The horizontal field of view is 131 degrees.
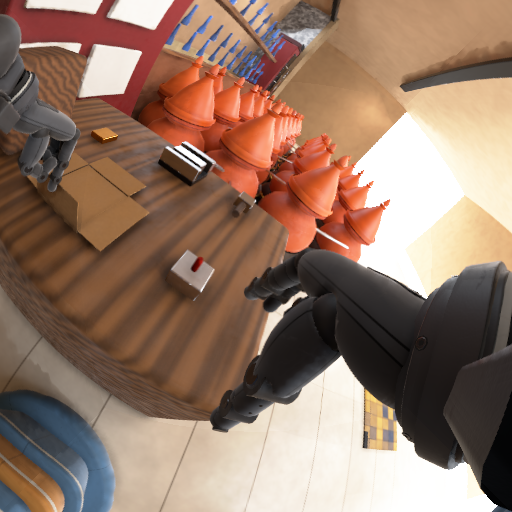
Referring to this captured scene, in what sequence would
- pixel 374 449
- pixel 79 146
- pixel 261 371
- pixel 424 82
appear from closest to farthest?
pixel 261 371, pixel 79 146, pixel 374 449, pixel 424 82

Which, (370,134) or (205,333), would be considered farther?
(370,134)

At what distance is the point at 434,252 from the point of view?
275.33 inches

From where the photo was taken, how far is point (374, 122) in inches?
247.78

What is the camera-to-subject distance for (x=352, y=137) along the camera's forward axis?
686.7 centimetres

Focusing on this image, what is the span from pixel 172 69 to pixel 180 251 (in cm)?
230.0

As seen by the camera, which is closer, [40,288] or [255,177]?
[40,288]

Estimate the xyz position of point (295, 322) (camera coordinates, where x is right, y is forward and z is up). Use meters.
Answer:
(0.016, 0.086, -0.027)

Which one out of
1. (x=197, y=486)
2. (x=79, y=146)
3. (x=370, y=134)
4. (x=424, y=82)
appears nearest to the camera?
(x=79, y=146)

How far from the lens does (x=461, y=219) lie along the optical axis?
6.260 m

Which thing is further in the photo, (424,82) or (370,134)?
(370,134)

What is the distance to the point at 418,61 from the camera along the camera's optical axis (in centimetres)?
253.2

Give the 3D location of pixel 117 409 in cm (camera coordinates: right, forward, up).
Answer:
(-57.9, 65.2, -64.1)

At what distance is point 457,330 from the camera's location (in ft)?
0.107

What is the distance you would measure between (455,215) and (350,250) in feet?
29.342

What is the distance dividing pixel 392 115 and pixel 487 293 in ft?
30.163

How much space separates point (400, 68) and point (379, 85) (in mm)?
2452

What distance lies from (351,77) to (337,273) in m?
8.956

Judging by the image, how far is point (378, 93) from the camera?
5615 millimetres

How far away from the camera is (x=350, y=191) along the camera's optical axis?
257.4 cm

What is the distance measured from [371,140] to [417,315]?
29.386 feet

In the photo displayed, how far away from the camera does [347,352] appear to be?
0.213 ft

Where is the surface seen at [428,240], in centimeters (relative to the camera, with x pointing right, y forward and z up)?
(742.5, 762.0, 66.7)
